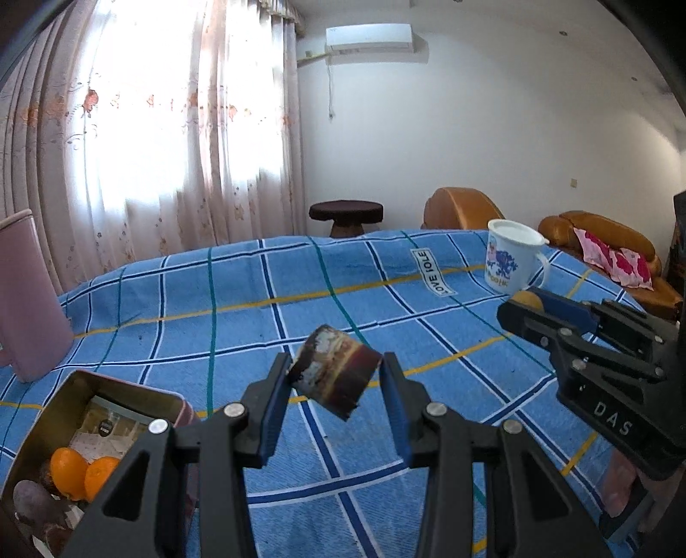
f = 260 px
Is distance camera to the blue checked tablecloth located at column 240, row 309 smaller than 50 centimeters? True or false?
true
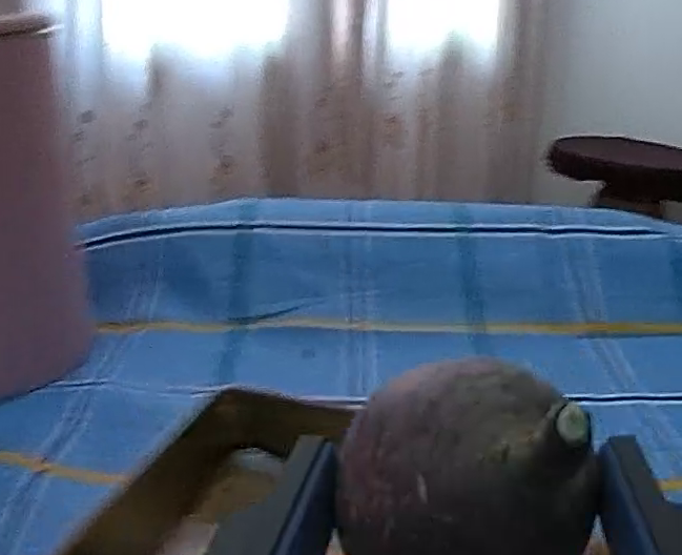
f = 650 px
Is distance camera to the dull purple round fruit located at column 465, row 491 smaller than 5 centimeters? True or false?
false
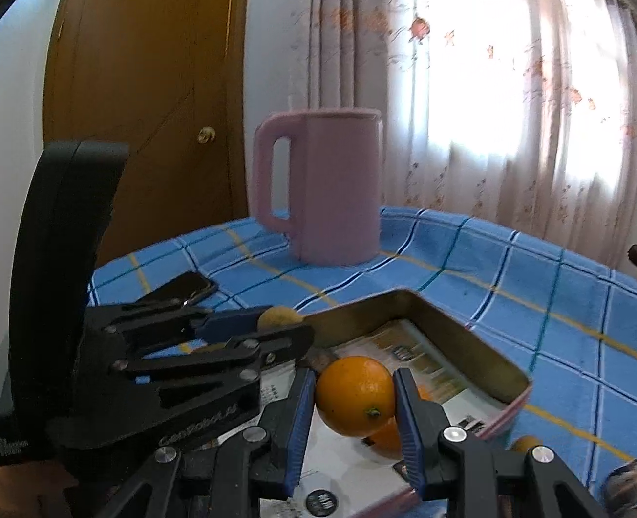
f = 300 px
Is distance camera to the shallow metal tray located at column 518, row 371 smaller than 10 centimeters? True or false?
false
